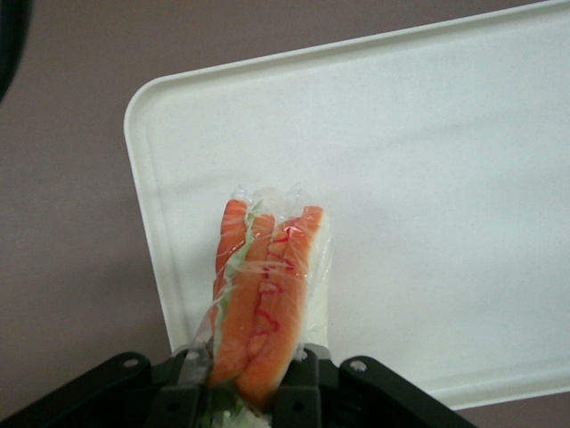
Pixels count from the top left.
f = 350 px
Please report the distance between the lens and pixel <223, 69>.
A: 338 mm
B: 240 mm
-> B: 240 mm
Straight-line distance, the sandwich located at <268, 303> to pixel <227, 122>?
A: 102 mm
B: 162 mm
C: 64 mm
-> B: 162 mm
Depth estimate for pixel <353, 123>, please.
A: 427 mm
B: 242 mm
C: 78 mm
D: 137 mm
-> B: 242 mm
Which is farther out, pixel <155, 355> or pixel <306, 336>?
A: pixel <306, 336>
B: pixel <155, 355>
-> B: pixel <155, 355>
Tell me how far into the scene the sandwich located at <268, 303> sits, measured from the camera.
A: 79 mm
B: 119 mm
-> B: 119 mm
Measure how far pixel <155, 355> and pixel <163, 239> are from each other.
A: 708 mm
B: 355 mm
C: 90 mm
D: 178 mm
-> C: 90 mm
What's the range from the camera to pixel <227, 122>?
A: 347 mm
B: 170 mm
C: 243 mm
-> C: 243 mm
How far from the camera would you say pixel <163, 239> is?
A: 672 mm
B: 409 mm
C: 250 mm
-> C: 250 mm
